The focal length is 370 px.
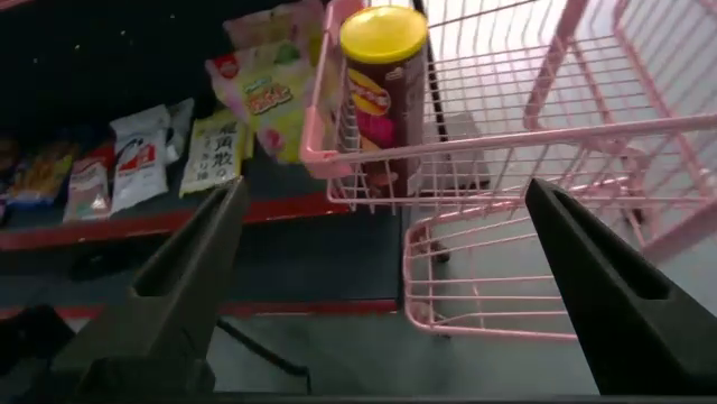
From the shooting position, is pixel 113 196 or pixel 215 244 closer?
pixel 215 244

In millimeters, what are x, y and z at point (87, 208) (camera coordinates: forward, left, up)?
(759, 557, -11)

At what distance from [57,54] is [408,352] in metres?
1.024

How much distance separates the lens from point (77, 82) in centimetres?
82.1

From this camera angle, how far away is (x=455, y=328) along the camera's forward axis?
0.804m

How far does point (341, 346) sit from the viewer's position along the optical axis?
0.960 meters

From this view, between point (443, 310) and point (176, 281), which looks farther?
point (443, 310)

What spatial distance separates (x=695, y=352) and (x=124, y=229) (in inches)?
34.31

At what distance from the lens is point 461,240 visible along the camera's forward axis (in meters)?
1.014

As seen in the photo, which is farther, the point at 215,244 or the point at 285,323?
the point at 285,323

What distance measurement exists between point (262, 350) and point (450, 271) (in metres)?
0.528

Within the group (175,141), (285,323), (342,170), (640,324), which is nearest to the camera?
(640,324)

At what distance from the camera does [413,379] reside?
87.5cm

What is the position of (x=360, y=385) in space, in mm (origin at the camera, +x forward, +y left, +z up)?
(900, -8, -447)

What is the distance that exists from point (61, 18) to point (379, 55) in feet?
2.471

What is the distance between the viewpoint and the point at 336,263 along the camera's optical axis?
0.977 m

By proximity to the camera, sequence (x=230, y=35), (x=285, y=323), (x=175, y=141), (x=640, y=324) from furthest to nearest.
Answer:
(x=285, y=323), (x=175, y=141), (x=230, y=35), (x=640, y=324)

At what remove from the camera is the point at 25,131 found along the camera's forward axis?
3.222 ft

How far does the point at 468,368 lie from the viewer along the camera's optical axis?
2.815ft

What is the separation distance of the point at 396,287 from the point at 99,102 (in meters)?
0.835

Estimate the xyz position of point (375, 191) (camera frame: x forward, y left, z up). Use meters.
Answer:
(0.412, -0.021, 0.013)

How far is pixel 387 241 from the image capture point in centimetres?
96.3

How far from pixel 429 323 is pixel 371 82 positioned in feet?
2.202
